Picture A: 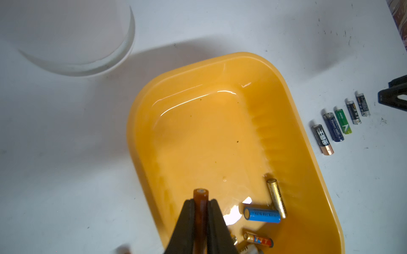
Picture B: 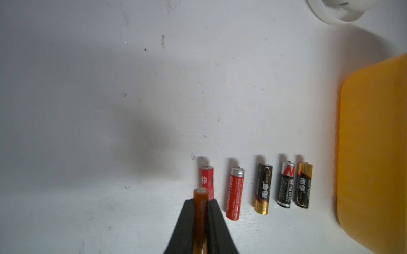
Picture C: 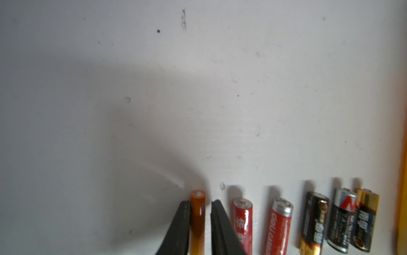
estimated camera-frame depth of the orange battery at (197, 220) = 8.8 centimetres
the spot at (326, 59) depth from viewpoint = 12.3 centimetres
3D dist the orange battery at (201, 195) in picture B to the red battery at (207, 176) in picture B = 5.1 centimetres
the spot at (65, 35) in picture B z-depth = 11.7 centimetres
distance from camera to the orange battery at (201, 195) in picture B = 8.4 centimetres
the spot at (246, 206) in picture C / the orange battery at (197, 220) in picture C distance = 3.4 centimetres
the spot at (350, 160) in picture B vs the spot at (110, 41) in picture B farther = the spot at (350, 160) in picture B
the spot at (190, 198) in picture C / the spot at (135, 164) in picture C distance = 4.2 centimetres
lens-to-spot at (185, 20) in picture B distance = 14.5 centimetres
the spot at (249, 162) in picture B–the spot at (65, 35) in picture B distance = 20.4 centimetres
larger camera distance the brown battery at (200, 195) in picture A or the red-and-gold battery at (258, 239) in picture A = the red-and-gold battery
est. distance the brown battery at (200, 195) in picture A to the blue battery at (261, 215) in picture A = 14.9 centimetres
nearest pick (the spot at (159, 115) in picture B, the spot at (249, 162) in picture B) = the spot at (159, 115) in picture B
